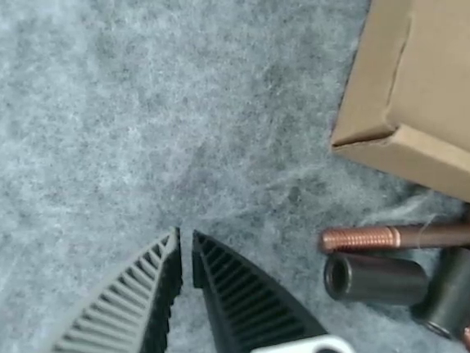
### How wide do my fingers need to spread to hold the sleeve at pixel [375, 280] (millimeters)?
I'd put it at 17 millimeters.

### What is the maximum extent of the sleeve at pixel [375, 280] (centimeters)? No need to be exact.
My estimate is 4 centimeters.

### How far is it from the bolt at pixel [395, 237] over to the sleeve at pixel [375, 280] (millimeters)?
About 21 millimeters, straight-line.

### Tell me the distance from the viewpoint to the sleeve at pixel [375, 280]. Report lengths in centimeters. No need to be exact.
Depth: 13 centimeters.

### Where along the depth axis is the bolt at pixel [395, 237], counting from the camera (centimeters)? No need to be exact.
Roughly 14 centimeters.

